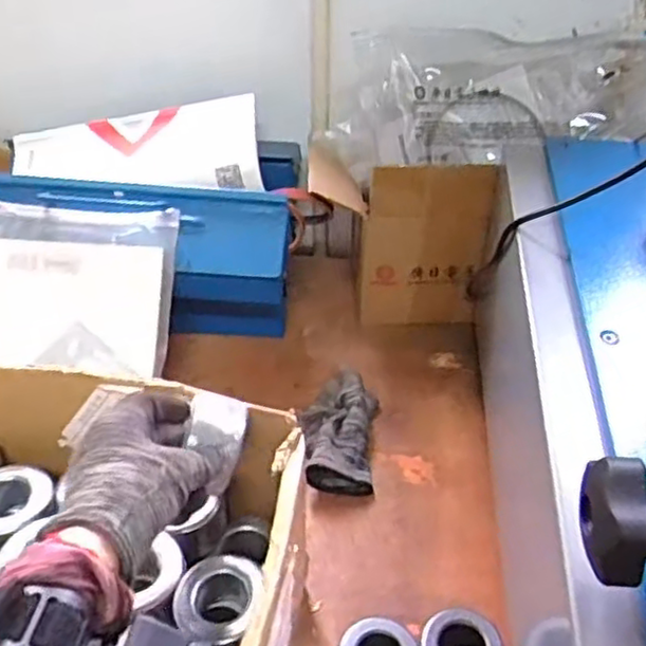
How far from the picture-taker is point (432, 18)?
2.581ft

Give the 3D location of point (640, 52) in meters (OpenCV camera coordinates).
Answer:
(0.374, -0.319, 0.807)

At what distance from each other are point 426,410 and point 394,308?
135 mm

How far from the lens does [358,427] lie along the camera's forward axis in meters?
0.72

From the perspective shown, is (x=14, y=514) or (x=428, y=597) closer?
(x=14, y=514)

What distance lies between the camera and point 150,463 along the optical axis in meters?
0.40

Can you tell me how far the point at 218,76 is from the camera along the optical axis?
826 mm

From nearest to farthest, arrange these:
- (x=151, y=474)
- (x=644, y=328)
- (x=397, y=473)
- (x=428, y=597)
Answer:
(x=151, y=474) → (x=644, y=328) → (x=428, y=597) → (x=397, y=473)

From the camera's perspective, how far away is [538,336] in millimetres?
535

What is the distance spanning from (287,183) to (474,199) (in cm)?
22.6

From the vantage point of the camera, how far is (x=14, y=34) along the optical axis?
0.83m

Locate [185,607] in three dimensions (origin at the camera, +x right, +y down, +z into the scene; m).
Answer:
(-0.088, 0.182, 0.472)

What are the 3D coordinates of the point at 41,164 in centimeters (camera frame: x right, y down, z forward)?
(-31.7, -18.0, 81.8)

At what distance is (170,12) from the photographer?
0.80 m

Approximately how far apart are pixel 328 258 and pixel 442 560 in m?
0.47

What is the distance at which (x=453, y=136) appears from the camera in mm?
791

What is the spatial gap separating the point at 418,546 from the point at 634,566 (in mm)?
313

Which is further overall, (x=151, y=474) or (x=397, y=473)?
(x=397, y=473)

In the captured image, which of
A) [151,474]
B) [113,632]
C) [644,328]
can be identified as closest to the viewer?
[113,632]

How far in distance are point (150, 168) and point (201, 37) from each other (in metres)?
0.17

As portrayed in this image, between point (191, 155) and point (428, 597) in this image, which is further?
point (191, 155)

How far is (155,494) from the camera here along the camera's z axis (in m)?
0.38

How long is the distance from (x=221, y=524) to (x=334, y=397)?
8.98 inches
